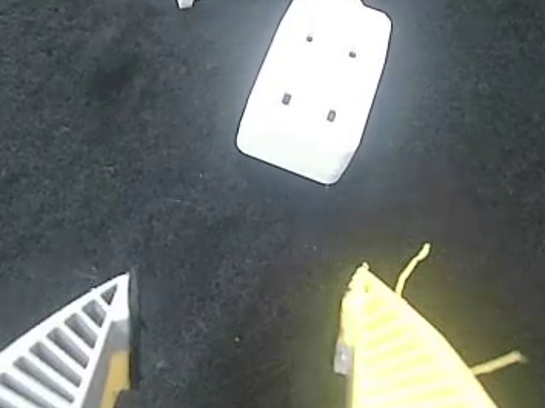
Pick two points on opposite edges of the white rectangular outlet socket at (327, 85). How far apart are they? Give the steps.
True size ≈ 2.9 cm
Edge pixels: (264, 61), (372, 103)
Size in pixels = √((372 − 264)² + (103 − 61)²) = 116 px
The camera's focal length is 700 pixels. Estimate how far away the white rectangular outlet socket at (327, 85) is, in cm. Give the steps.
Depth = focal length × true size / size in pixels = 700 × 2.9 / 116 = 17.5 cm
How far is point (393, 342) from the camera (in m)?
0.11
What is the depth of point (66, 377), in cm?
10.3
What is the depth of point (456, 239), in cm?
18.9
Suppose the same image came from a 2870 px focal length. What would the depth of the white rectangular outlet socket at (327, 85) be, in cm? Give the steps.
Depth = focal length × true size / size in pixels = 2870 × 2.9 / 116 = 71.8 cm
